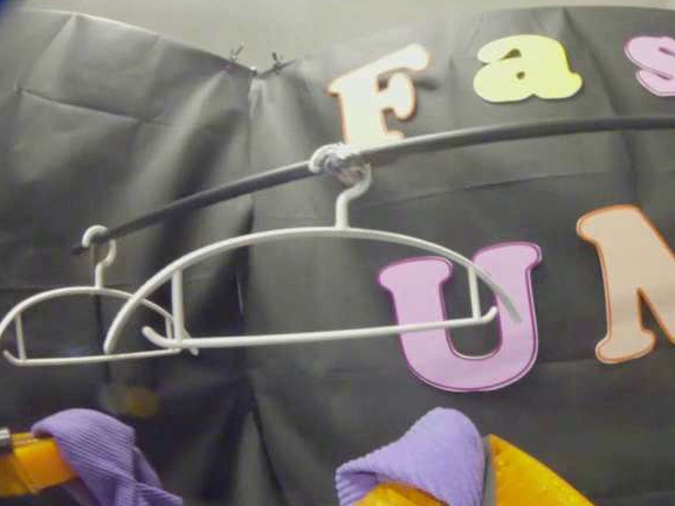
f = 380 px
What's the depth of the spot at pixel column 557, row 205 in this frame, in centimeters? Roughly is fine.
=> 57 cm
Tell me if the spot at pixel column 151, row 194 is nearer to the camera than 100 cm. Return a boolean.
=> True
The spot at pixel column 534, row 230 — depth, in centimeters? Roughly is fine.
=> 59 cm
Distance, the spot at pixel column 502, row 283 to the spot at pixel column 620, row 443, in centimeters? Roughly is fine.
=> 42 cm
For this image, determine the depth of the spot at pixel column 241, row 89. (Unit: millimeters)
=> 952 mm
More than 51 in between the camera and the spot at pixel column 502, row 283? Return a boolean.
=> False
